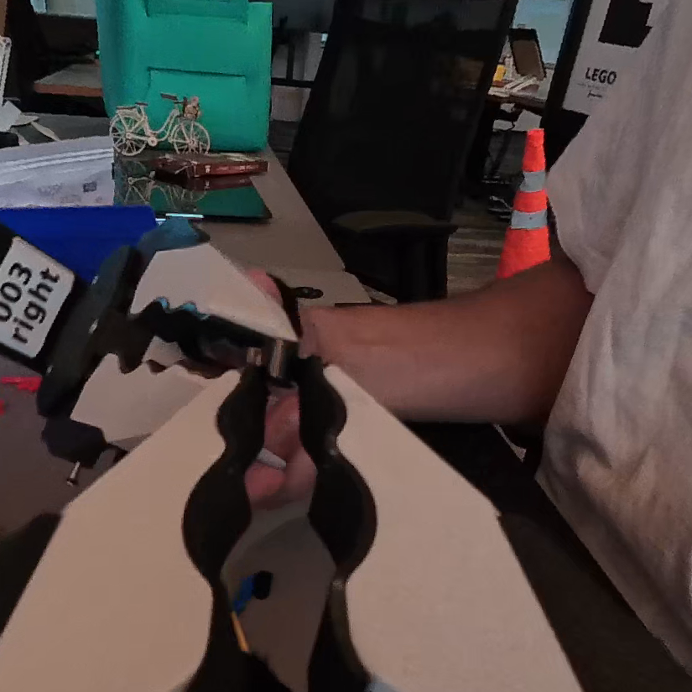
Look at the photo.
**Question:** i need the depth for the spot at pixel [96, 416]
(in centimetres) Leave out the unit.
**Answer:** 20.3

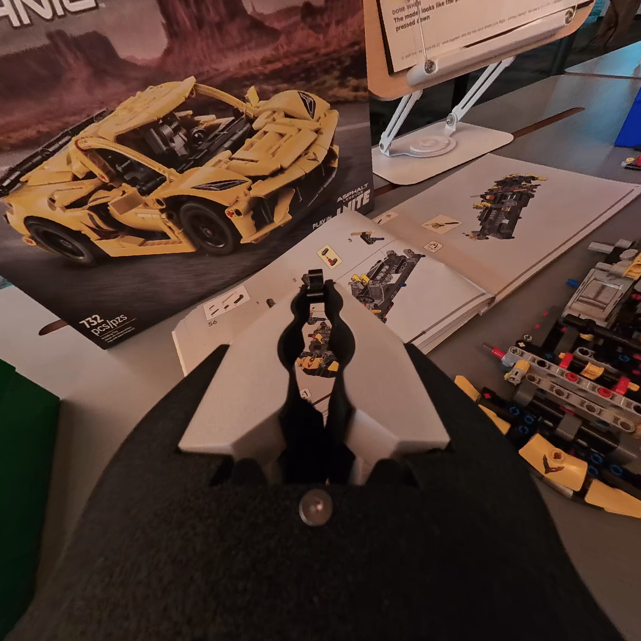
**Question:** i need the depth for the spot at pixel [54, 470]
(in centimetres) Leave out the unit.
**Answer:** 22.4

